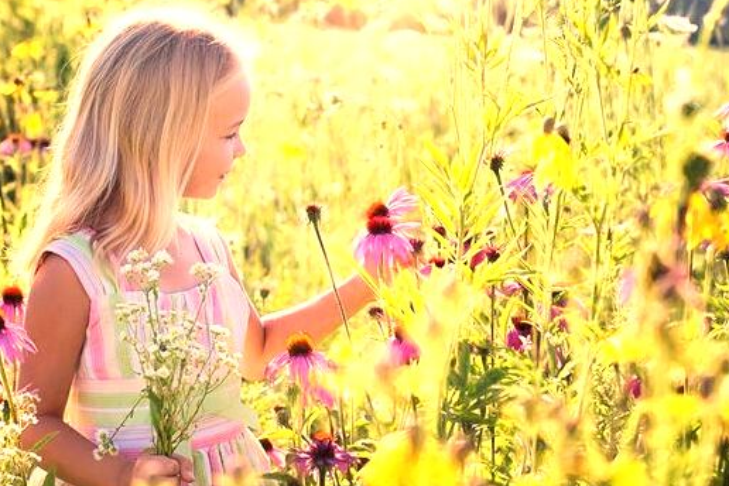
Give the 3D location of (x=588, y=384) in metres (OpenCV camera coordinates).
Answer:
(0.20, 0.13, 1.24)

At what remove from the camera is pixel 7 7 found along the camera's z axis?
12.6ft

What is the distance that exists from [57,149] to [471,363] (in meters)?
0.65

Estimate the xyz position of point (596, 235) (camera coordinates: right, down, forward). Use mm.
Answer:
(198, -7, 1169)

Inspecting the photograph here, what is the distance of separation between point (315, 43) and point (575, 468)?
3.33 meters

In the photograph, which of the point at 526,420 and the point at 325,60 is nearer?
the point at 526,420

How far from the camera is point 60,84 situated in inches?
130

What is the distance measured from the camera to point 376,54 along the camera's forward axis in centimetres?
418

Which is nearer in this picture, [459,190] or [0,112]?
[459,190]

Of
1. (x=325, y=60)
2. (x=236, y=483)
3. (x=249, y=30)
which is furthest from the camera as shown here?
(x=325, y=60)

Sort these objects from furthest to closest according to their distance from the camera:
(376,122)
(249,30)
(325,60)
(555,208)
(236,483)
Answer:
(325,60) > (249,30) > (376,122) > (555,208) > (236,483)

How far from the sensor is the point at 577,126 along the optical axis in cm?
136

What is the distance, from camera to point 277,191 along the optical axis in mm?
3234

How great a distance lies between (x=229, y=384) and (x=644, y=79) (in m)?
0.64

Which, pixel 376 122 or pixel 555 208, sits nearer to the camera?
pixel 555 208

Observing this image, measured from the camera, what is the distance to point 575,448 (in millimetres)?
1122

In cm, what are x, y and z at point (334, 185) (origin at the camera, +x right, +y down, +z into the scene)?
(-7, -12, 296)

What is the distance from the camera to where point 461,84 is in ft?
4.31

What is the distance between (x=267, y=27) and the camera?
3802 mm

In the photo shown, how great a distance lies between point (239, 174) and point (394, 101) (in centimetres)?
49

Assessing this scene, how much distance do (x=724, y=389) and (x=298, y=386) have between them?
2.79ft

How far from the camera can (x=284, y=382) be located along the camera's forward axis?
1.75 metres

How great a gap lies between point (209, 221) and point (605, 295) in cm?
76
